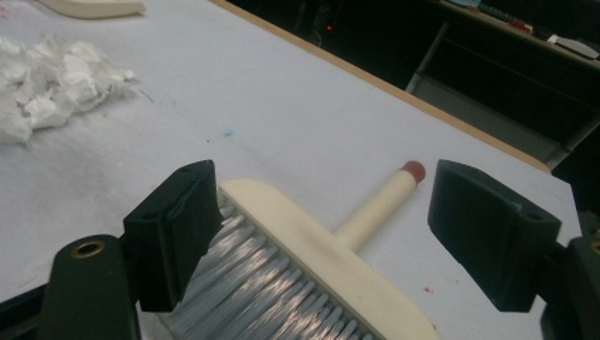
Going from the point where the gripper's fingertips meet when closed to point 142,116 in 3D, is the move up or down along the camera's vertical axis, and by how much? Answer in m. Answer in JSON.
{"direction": "up", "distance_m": 0.052}

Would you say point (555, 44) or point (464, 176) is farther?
point (555, 44)

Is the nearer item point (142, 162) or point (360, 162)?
point (142, 162)

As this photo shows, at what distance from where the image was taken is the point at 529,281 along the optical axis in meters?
0.069

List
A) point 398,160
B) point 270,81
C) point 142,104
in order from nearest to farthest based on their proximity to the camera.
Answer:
1. point 142,104
2. point 398,160
3. point 270,81

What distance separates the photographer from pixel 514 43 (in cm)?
97.1

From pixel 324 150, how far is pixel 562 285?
0.243m

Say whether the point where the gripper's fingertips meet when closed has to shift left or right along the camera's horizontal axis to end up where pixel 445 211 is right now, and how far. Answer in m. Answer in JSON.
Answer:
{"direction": "right", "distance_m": 0.034}

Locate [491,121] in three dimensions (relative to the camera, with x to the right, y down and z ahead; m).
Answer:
(0.949, -0.240, 1.509)

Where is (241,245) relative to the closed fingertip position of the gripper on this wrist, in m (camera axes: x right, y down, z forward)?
(-0.044, 0.039, 0.071)

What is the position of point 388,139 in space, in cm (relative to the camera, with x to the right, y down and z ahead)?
(10.2, -3.5, 35.2)

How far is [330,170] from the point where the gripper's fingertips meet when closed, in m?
0.167

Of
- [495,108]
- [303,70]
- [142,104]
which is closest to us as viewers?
[142,104]

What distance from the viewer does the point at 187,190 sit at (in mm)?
79

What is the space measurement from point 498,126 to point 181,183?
1.753m

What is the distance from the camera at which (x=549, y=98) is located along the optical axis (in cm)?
132.4

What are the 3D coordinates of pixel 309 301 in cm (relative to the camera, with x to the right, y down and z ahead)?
(0.5, 7.3, 17.0)

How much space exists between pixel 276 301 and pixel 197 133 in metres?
0.162

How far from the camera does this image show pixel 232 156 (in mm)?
256

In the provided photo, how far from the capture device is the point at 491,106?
147.8 cm

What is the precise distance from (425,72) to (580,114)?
2.186ft

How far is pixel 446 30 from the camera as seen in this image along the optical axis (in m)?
1.436

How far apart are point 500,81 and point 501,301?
165.9 cm

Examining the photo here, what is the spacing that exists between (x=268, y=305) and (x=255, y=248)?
0.037 m

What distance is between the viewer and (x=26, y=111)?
8.82 inches

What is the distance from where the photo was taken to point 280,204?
0.221m

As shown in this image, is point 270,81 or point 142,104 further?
point 270,81
